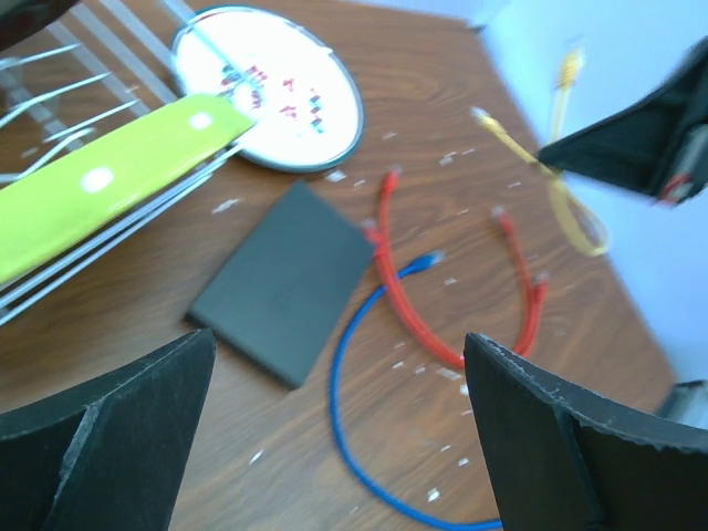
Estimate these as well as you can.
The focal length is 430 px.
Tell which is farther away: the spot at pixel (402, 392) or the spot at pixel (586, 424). spot at pixel (402, 392)
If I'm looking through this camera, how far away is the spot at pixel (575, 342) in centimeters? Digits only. 56.4
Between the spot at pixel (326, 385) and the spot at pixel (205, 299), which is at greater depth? spot at pixel (326, 385)
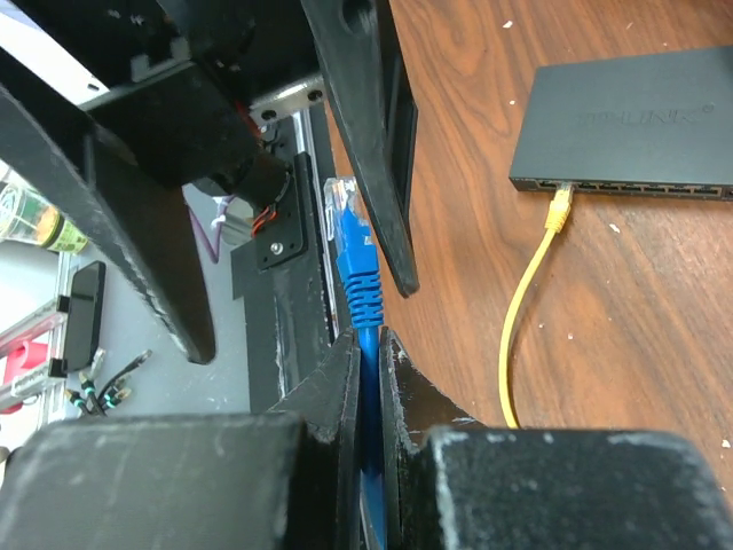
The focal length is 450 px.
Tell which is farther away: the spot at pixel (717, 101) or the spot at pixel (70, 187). spot at pixel (717, 101)
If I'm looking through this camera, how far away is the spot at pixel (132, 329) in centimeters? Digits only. 63.2
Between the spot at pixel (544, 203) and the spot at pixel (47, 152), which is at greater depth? spot at pixel (544, 203)
